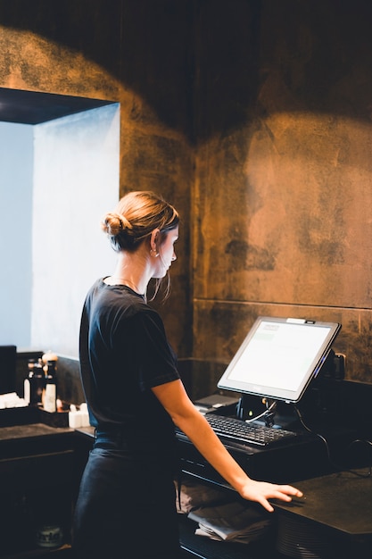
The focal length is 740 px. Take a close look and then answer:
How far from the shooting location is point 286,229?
10.4 ft

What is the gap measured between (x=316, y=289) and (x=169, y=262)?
913 mm

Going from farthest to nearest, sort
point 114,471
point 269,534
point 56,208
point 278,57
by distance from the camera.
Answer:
point 56,208
point 278,57
point 269,534
point 114,471

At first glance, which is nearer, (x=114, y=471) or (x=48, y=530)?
(x=114, y=471)

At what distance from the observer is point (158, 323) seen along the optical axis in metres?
2.10

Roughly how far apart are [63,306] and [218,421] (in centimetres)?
140

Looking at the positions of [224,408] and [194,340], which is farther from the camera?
[194,340]

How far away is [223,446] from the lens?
2211mm

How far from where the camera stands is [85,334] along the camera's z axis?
2.38 metres

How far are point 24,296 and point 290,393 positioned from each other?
198 centimetres

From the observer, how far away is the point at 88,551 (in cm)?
212

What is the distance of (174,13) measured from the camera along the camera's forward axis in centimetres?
355

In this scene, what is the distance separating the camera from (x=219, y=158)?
11.6 feet

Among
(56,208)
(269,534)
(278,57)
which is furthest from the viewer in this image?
(56,208)

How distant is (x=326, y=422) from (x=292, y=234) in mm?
815

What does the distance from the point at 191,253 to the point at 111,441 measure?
166 centimetres

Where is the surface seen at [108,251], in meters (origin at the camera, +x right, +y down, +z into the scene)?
(-0.37, -0.13, 3.50)

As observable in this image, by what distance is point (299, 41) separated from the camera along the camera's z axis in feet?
10.1

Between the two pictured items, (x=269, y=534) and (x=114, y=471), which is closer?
(x=114, y=471)

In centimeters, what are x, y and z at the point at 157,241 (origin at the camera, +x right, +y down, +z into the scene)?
(-9, -12, 227)

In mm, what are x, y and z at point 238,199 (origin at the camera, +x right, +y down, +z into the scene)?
(242, -368, 3428)

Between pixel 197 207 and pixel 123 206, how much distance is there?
1.37 metres

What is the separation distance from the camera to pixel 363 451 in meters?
2.63
